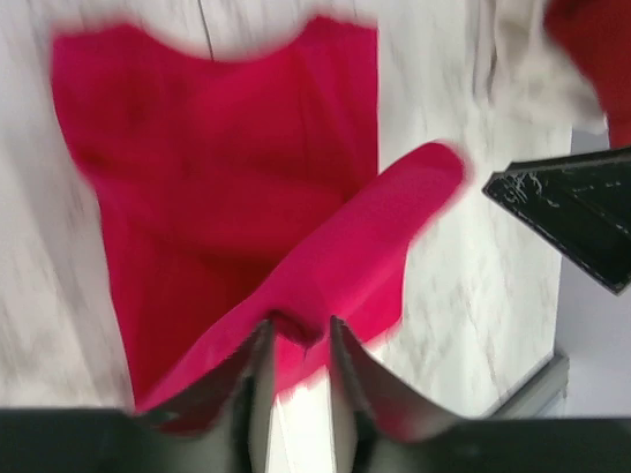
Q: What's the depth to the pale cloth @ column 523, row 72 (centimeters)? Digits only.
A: 43.2
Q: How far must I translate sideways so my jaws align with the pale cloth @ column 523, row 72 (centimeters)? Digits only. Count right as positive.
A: 21.3
